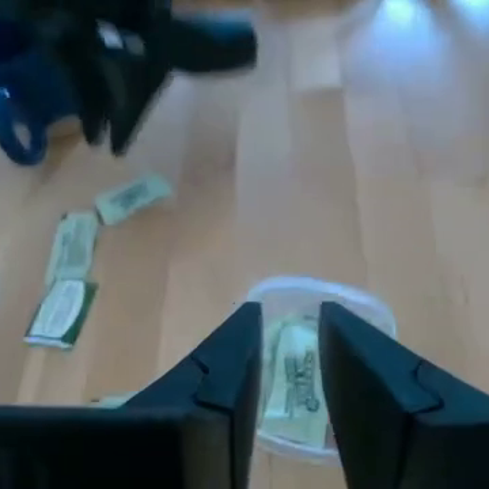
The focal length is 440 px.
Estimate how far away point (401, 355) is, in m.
0.076
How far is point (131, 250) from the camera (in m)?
0.340
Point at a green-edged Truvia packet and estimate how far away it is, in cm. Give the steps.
Pixel: (61, 313)
Edge pixels: (47, 345), (75, 280)
Size in the image = sqrt((75 - 47)**2 + (345 - 280)**2) = 71 px
Real size ~ 5.0 cm
Depth = focal length * real size / size in the image = 440 * 5.0 / 71 = 31.0 cm
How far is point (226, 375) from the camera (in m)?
0.068
